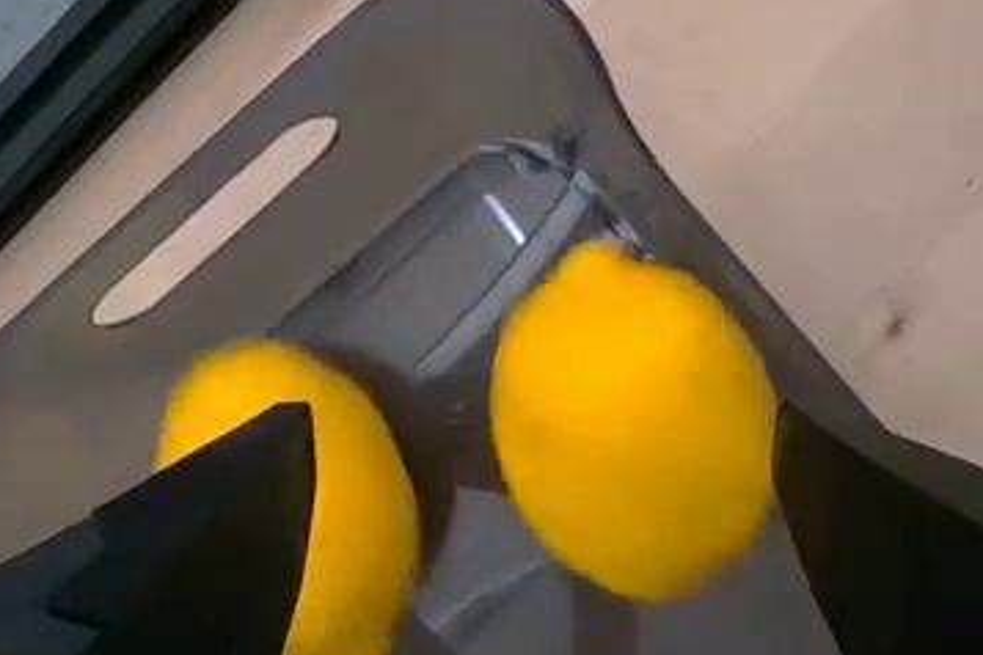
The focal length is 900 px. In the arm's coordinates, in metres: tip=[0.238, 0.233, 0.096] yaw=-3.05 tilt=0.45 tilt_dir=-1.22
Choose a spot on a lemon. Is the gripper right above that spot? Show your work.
Lemon: at (631, 394)
Where the gripper would land: (557, 437)
Error right in the picture ~ 0.013 m
Error up in the picture ~ 0.008 m
Picture right, in the arm's axes = (cos(yaw), sin(yaw)) = (cos(-3.05), sin(-3.05)) = (-0.996, -0.091)
Picture up, in the arm's axes = (-sin(yaw), cos(yaw)) = (0.091, -0.996)
Move = error right * picture right + error up * picture up = 0.013 * (-0.996, -0.091) + 0.008 * (0.091, -0.996) = (-0.012, -0.009) m
Goal = tip + move = (0.238, 0.233) + (-0.012, -0.009) = (0.226, 0.224) m
Distance to move = sqrt((-0.012)**2 + (-0.009)**2) = 0.015 m
Lined up (within 0.02 m)? 0.015 < 0.02, so yes
